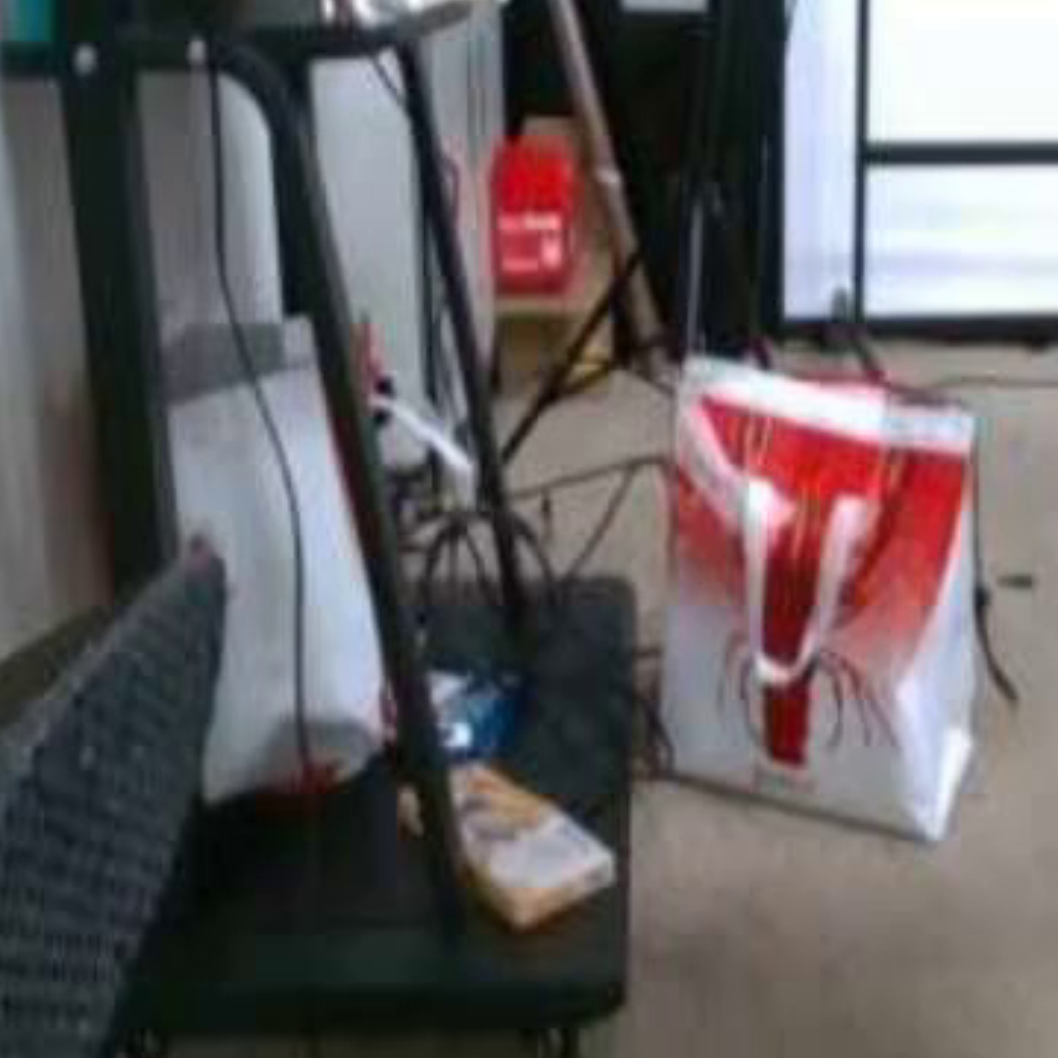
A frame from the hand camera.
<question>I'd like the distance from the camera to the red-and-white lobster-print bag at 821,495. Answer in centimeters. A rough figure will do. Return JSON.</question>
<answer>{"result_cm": 131}</answer>
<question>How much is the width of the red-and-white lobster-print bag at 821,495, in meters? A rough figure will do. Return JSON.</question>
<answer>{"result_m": 0.29}</answer>
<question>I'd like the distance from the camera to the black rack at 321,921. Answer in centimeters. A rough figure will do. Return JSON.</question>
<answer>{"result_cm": 109}</answer>
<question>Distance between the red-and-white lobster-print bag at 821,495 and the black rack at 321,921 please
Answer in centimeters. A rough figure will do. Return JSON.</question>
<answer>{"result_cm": 52}</answer>
